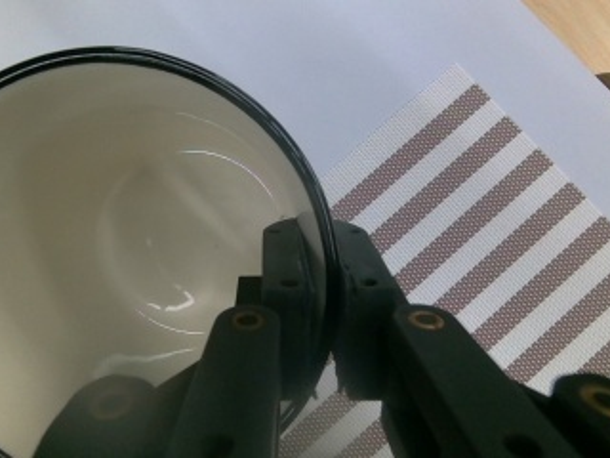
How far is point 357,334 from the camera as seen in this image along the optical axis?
0.251 ft

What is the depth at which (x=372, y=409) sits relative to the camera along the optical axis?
0.658 feet

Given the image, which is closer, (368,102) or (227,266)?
(227,266)

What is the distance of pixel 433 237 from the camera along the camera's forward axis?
0.21 m

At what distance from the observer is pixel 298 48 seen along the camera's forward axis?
21.6 cm

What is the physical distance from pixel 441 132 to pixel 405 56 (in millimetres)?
44

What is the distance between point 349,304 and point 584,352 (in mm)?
188

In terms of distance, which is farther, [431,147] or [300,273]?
[431,147]

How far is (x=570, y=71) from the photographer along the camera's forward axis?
0.22 m

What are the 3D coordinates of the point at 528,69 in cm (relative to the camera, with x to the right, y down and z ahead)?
(11.5, -8.2, 22.1)

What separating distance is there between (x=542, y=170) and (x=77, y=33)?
25.2cm

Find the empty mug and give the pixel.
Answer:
(100,237)

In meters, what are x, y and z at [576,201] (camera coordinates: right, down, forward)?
(0.134, -0.014, 0.215)

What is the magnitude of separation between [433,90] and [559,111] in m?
0.07

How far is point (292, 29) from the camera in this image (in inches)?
8.56

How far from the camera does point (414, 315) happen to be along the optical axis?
0.07 m

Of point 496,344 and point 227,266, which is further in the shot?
point 496,344

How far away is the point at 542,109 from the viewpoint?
22.0 centimetres
